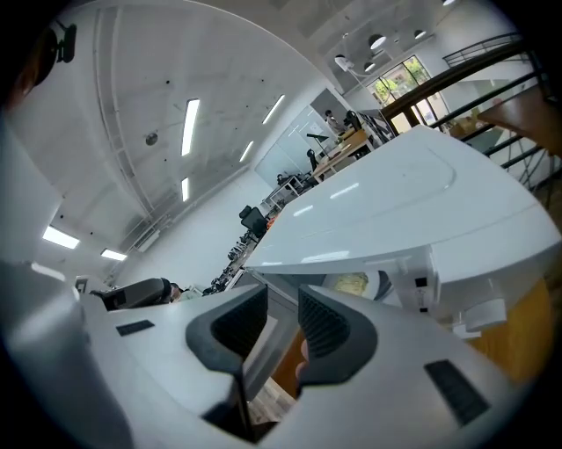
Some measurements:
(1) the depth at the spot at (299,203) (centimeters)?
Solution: 36.6 centimeters.
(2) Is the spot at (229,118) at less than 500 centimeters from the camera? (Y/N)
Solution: Y.
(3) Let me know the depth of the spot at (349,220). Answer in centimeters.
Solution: 14.7 centimeters.
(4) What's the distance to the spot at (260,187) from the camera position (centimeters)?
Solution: 570.0 centimeters.
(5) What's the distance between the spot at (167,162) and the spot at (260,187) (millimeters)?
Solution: 3689 millimeters.
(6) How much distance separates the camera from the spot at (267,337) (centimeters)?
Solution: 29.6 centimeters.
